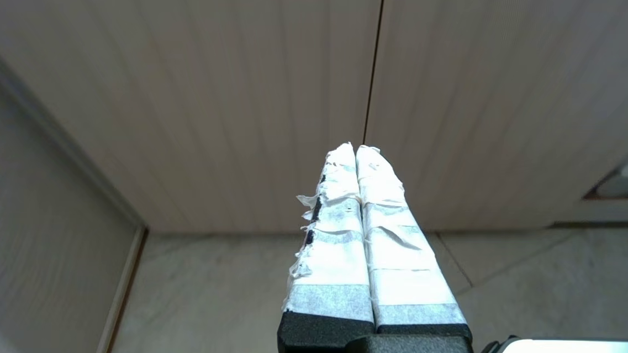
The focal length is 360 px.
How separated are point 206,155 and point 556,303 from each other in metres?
0.75

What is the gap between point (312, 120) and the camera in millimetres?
491

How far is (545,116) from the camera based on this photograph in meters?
0.48

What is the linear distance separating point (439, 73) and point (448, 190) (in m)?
0.28

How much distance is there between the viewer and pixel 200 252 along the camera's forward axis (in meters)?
0.82

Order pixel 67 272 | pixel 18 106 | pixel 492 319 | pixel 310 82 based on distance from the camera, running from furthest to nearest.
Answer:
pixel 492 319 → pixel 67 272 → pixel 18 106 → pixel 310 82

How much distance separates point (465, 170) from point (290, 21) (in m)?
0.38

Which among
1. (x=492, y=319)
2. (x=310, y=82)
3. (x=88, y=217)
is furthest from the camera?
(x=492, y=319)

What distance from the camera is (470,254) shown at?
0.80 meters

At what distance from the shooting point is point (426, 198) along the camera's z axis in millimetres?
666

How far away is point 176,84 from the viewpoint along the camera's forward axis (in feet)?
1.45

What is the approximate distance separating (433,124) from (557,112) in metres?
0.17

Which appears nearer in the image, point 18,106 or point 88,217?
point 18,106

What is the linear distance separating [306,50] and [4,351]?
0.56m

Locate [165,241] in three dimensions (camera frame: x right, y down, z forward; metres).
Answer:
(-0.342, 0.150, 0.837)

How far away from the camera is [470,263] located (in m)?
0.78

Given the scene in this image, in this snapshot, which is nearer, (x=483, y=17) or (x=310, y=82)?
(x=483, y=17)

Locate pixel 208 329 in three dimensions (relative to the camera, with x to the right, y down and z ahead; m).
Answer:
(-0.210, 0.306, 0.718)

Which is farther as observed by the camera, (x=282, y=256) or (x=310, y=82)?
(x=282, y=256)

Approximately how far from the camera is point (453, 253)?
0.80 metres

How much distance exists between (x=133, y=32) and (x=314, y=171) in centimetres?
31.9

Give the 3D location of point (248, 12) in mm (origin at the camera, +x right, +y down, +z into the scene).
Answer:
(-65, -164, 364)

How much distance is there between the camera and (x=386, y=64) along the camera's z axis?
413 millimetres
